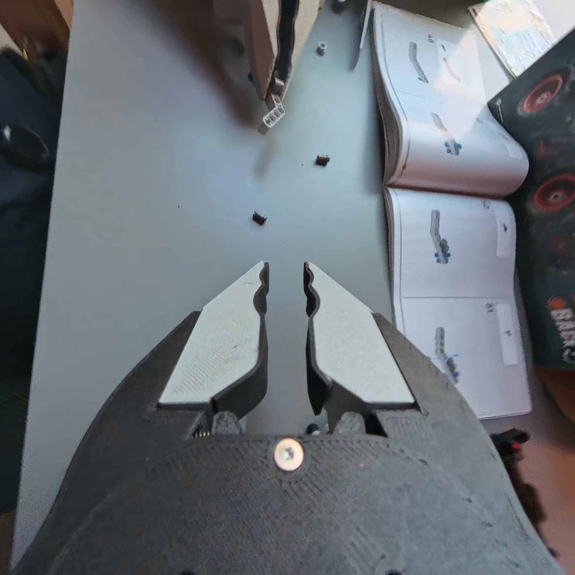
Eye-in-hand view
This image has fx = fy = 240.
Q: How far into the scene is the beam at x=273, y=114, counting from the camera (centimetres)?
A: 16.7 cm, roughly.
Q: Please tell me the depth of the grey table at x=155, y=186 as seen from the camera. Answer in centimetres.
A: I'd estimate 16.7 cm.
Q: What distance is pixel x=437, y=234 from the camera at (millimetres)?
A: Approximately 205 mm.
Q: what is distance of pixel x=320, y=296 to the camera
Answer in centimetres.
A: I'd say 10.4 cm.
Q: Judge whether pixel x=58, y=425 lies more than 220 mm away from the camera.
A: nope
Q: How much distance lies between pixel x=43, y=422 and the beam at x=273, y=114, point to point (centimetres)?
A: About 23.4 cm.
